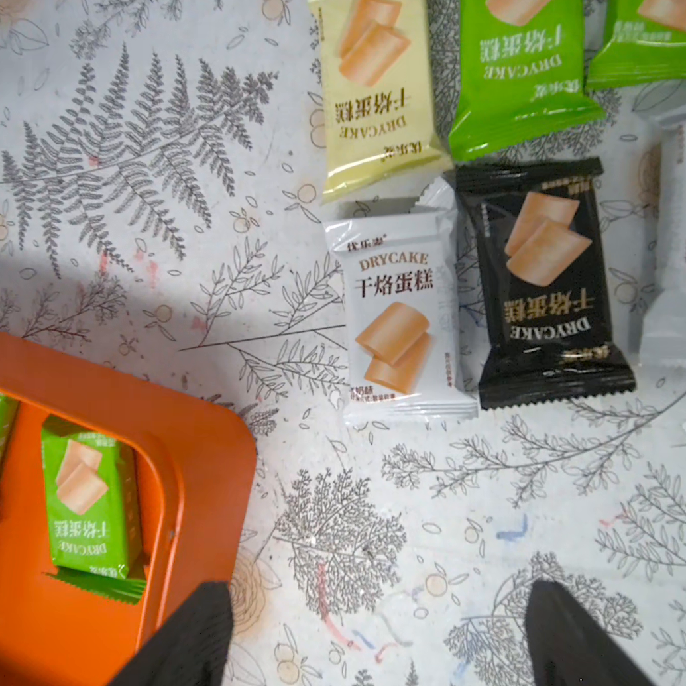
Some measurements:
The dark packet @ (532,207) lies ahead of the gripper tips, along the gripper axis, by 4.2 in.
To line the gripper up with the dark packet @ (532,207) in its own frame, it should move 2.2 in to the right and 2.3 in up.
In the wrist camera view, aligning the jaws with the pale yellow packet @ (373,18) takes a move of 0.1 in to the left and 4.7 in up.
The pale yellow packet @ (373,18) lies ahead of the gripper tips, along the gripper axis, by 5.8 in.
